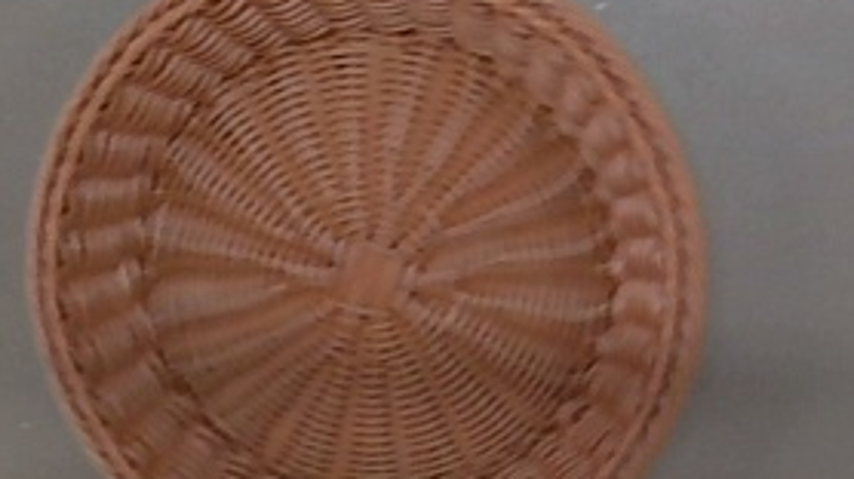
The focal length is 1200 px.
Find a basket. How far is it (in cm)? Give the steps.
Pixel: (367, 250)
Edges: (32, 267), (701, 267)
Span in pixels = 701 − 32 = 669 px
Real span ≈ 29.0 cm
Depth = focal length × real span ÷ span in pixels = 1200 × 29.0 ÷ 669 = 52.0 cm
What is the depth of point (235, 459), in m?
0.575
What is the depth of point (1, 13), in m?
0.547
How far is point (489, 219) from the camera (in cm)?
54.5
